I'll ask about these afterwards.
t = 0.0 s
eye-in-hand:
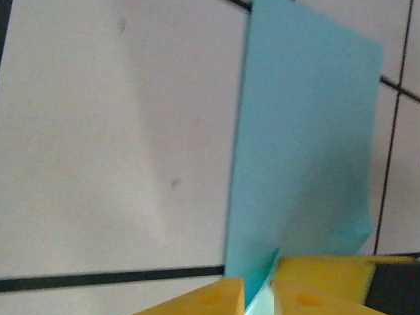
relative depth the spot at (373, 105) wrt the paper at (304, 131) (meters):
0.032
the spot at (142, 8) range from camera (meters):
0.124
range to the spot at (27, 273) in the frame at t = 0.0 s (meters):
0.112
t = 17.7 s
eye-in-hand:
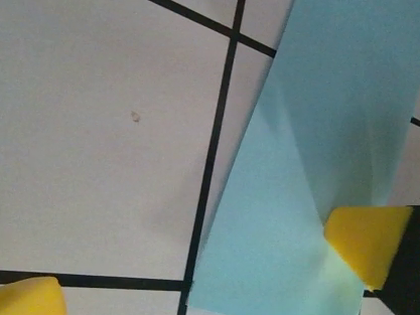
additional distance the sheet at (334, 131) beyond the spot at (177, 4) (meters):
0.040
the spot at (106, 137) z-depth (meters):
0.136
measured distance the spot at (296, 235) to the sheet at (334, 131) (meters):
0.054
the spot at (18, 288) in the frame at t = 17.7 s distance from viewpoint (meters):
0.088
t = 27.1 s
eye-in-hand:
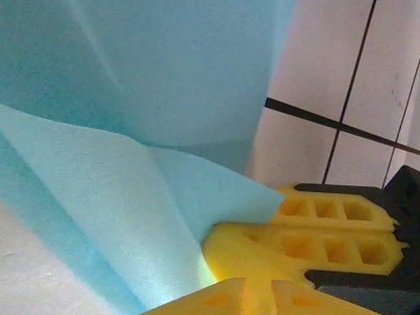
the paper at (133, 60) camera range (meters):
0.105
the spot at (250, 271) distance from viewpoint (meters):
0.123
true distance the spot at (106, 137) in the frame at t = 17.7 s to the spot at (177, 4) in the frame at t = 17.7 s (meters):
0.057
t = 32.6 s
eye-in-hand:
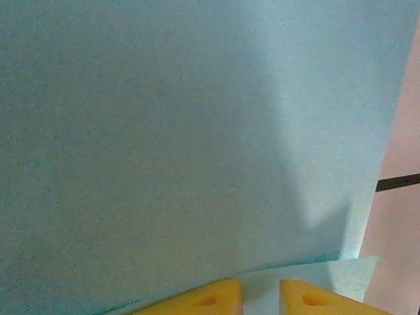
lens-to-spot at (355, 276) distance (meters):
0.120
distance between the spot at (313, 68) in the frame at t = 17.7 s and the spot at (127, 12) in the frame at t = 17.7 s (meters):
0.089
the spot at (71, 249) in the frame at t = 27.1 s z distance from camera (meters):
0.107
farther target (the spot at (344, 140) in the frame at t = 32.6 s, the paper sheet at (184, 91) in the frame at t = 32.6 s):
spot at (344, 140) in the frame at t = 32.6 s
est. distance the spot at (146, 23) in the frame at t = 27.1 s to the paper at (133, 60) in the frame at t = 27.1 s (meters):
0.010
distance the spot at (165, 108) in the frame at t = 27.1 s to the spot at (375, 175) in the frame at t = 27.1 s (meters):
0.194
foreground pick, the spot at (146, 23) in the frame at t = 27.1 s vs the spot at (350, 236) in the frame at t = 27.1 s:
spot at (146, 23) in the frame at t = 27.1 s
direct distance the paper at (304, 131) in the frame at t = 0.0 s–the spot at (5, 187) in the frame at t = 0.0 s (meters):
0.118
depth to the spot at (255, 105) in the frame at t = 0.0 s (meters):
0.155
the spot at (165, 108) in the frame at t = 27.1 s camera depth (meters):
0.117
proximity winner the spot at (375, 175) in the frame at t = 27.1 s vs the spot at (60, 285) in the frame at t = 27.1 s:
spot at (60, 285) in the frame at t = 27.1 s
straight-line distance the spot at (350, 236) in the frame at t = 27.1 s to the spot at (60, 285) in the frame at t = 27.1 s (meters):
0.089
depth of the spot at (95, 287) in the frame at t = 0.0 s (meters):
0.124
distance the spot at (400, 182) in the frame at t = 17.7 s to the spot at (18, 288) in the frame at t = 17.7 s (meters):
0.195
